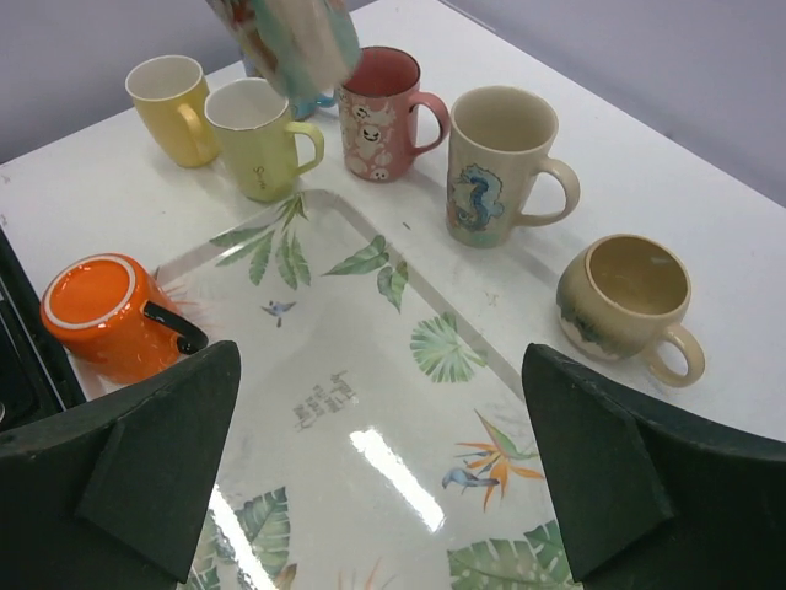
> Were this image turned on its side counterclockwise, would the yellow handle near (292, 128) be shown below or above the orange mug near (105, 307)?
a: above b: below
a: above
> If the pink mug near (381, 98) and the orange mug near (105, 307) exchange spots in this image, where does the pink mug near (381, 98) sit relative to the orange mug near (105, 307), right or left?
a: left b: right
a: left
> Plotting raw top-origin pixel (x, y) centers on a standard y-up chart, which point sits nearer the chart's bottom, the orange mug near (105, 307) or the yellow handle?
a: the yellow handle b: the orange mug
a: the yellow handle
